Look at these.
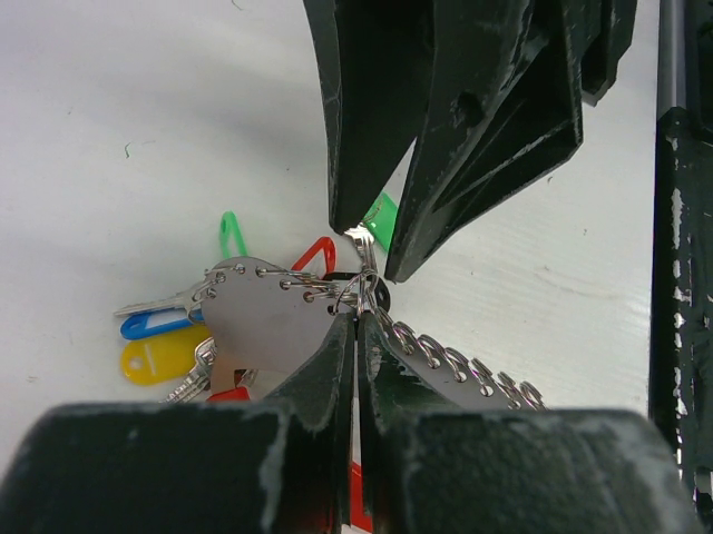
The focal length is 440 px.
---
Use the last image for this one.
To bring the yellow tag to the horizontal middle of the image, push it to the right.
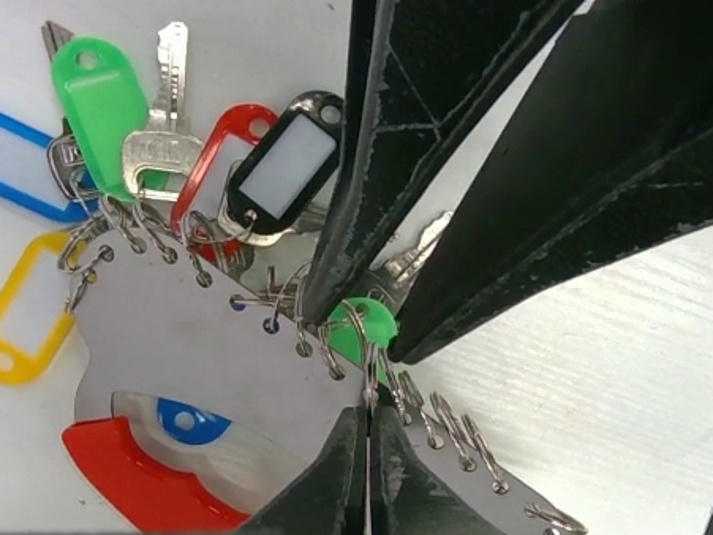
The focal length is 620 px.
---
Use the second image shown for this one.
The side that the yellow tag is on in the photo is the left.
